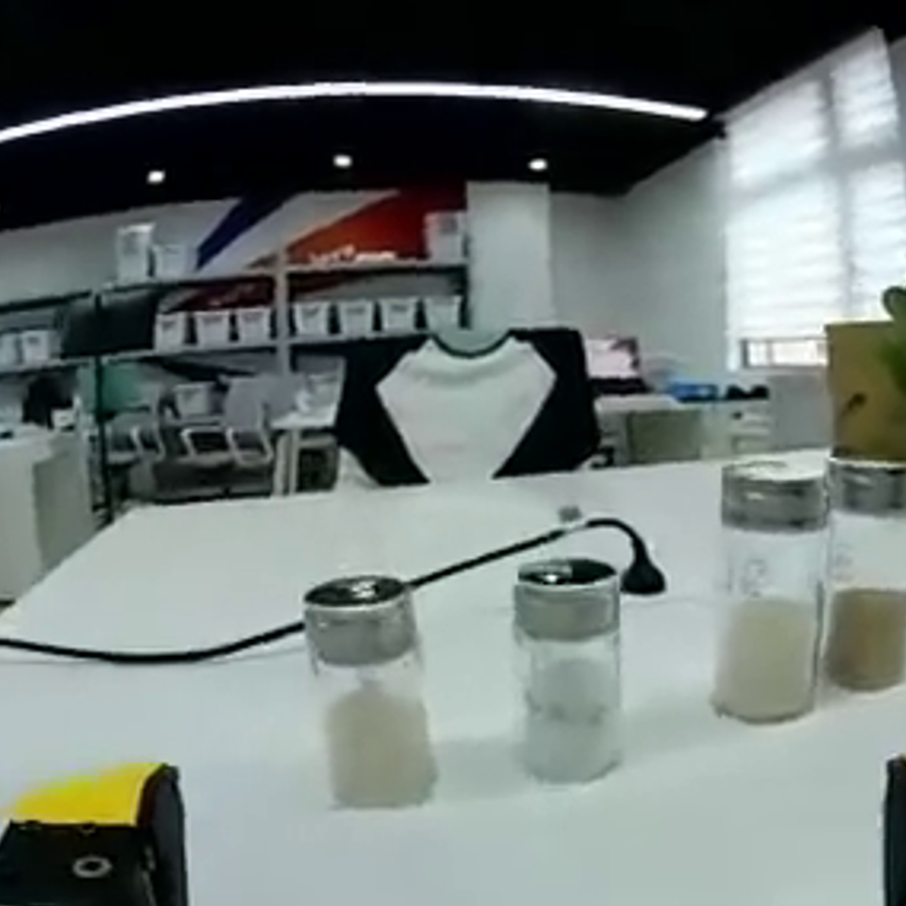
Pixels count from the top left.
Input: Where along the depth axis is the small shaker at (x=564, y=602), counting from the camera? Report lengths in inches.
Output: About 10 inches.
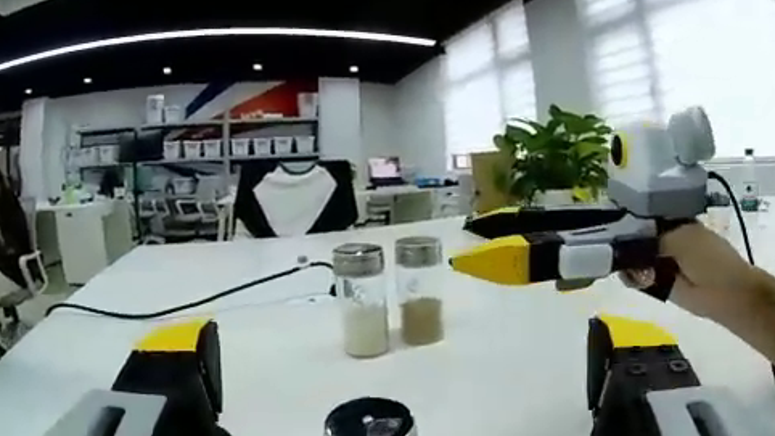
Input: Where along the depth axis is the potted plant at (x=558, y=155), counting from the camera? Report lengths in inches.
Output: About 33 inches.
